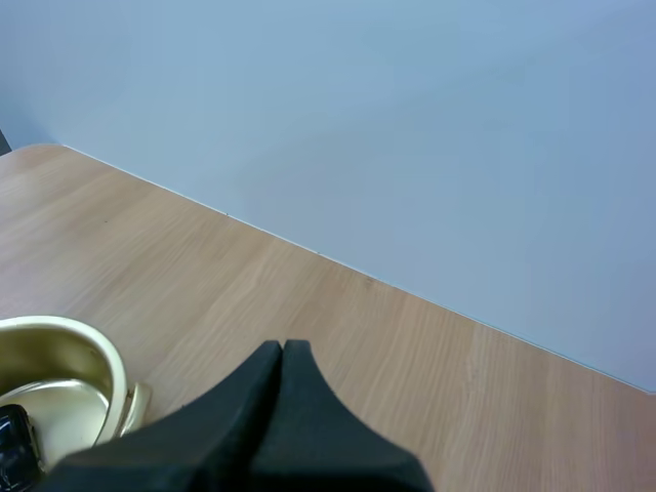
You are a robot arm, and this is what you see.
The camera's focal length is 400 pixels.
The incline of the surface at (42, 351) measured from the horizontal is 82°.
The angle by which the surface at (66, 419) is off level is 2°.
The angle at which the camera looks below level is 44°.
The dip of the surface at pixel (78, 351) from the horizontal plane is 81°.
